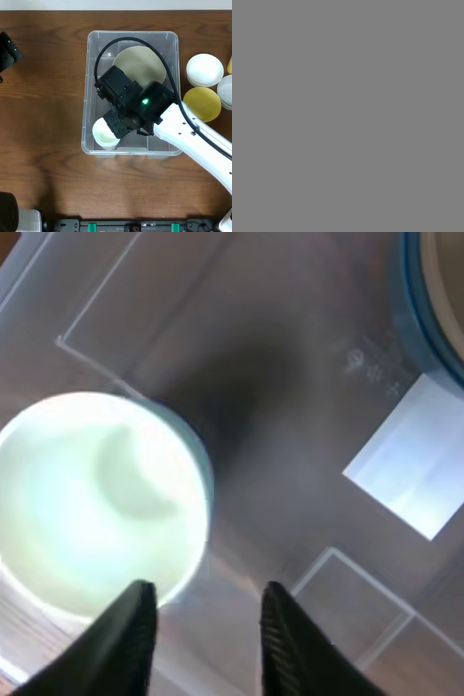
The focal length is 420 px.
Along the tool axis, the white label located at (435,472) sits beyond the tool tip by 15.9 cm.
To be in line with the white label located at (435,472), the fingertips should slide 14.2 cm right.
